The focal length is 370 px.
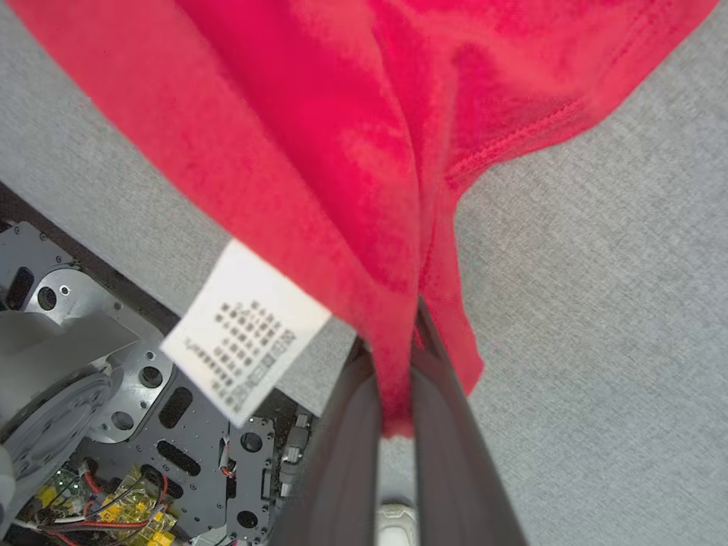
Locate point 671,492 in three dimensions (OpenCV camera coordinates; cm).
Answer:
(15.0, 10.7, 16.8)

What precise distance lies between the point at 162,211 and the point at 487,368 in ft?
0.507

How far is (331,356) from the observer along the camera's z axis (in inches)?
6.73

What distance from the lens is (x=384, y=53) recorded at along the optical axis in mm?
122

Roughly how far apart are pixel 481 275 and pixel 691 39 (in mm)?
110

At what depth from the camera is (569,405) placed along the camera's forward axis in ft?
0.525

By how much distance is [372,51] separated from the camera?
0.120 metres

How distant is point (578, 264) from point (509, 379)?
57 millimetres

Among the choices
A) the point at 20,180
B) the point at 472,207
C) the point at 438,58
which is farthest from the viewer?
the point at 20,180

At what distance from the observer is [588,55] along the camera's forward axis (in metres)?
0.118

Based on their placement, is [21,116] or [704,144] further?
[21,116]

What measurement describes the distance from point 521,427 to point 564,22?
162 millimetres

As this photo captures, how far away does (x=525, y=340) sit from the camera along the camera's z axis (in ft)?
0.502

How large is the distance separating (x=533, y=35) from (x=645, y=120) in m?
0.051

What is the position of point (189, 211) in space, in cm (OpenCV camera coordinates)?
(-7.3, -2.6, 15.8)

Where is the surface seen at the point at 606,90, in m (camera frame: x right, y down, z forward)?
(0.084, -0.063, 0.123)

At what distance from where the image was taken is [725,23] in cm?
11.6

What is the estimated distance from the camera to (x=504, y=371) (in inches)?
6.25

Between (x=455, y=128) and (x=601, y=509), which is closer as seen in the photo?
(x=455, y=128)

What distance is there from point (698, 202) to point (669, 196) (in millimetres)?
12

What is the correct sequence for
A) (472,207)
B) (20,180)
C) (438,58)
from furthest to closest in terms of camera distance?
(20,180) > (472,207) > (438,58)

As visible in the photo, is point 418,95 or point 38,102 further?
point 38,102

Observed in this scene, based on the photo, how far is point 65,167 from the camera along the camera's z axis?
0.161 meters
